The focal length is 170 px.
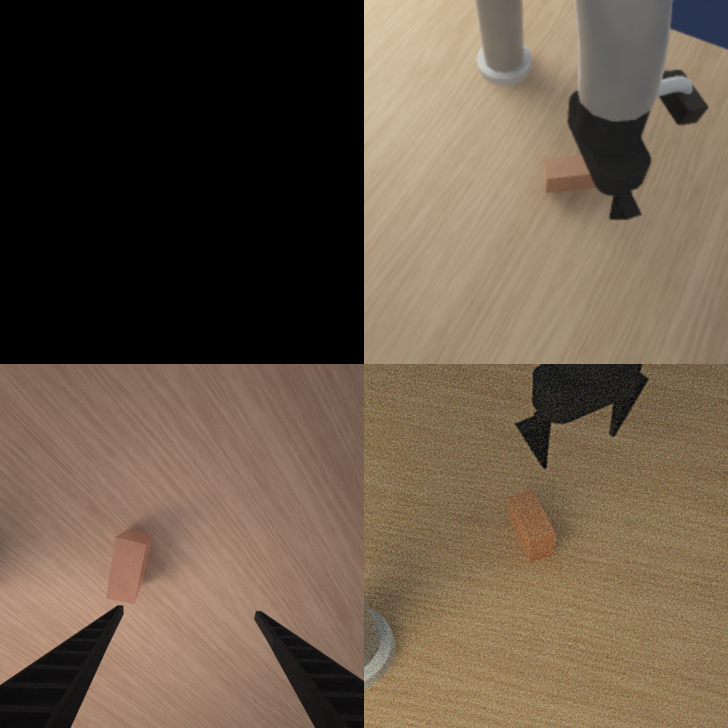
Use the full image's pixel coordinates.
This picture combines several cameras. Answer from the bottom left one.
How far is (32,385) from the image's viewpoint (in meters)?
0.168

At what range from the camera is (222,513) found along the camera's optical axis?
208 millimetres

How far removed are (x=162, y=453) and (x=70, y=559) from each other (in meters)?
0.178

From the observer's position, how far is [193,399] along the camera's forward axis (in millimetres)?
174

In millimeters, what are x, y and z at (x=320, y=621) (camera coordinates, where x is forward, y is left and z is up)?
(257, -212, -116)

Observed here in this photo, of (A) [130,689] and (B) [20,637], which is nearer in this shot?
(B) [20,637]

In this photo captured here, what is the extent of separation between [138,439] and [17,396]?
0.412ft

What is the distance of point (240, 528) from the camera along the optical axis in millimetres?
213

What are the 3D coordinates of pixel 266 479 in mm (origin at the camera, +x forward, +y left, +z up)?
(197, -100, 78)

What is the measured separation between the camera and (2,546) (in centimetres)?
21.3

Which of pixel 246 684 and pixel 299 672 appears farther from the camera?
pixel 246 684

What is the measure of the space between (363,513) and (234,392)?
214mm

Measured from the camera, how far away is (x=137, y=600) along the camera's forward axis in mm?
240

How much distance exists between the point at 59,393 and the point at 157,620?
0.953ft

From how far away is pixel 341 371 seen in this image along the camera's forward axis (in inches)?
6.68

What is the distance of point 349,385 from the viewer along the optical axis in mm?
173

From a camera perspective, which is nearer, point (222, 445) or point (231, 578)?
point (222, 445)
